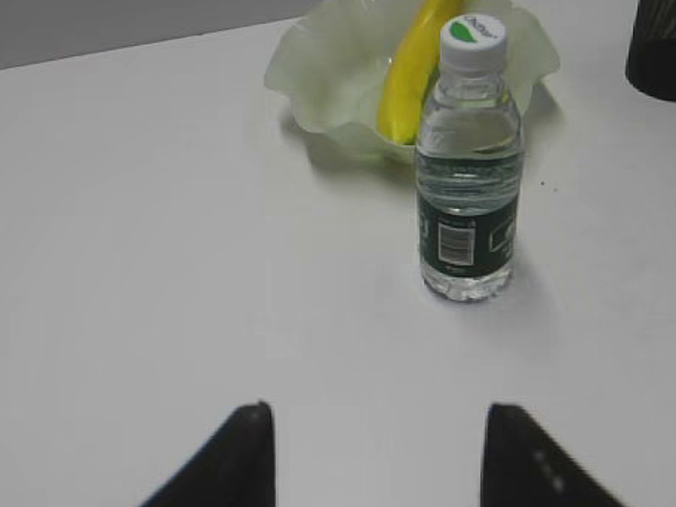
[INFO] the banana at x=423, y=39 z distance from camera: 56.8 centimeters
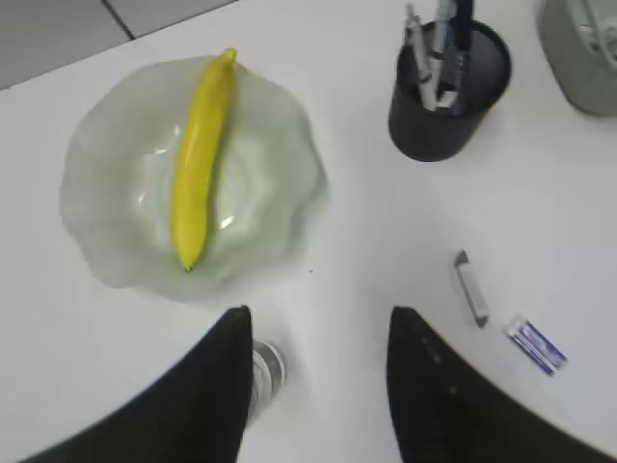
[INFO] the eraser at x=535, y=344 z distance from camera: 38.9 centimeters
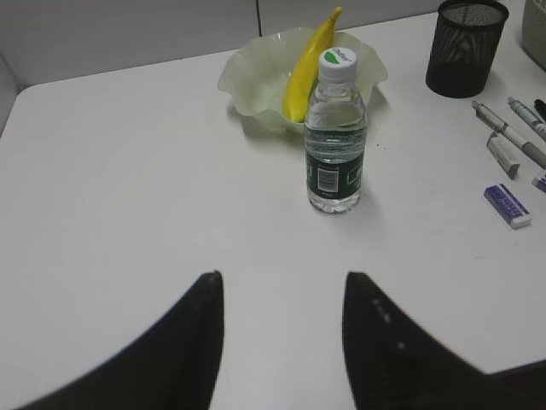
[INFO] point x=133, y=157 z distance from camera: 54.1 centimeters
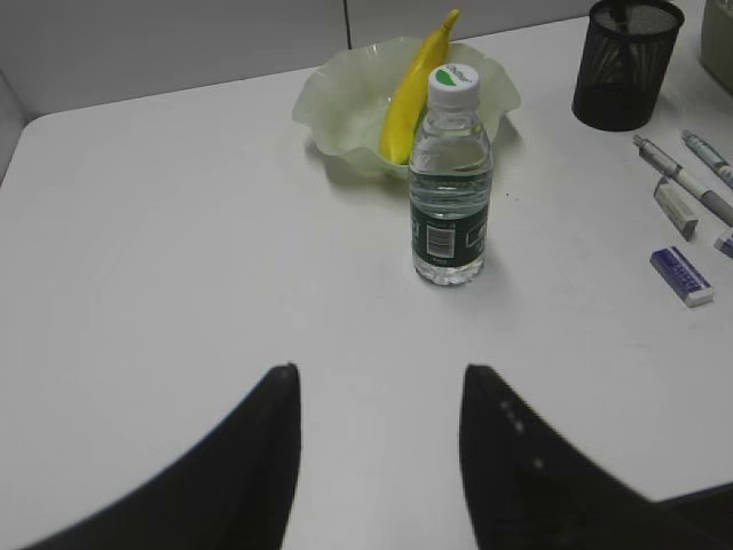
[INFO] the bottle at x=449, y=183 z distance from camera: 37.6 centimeters
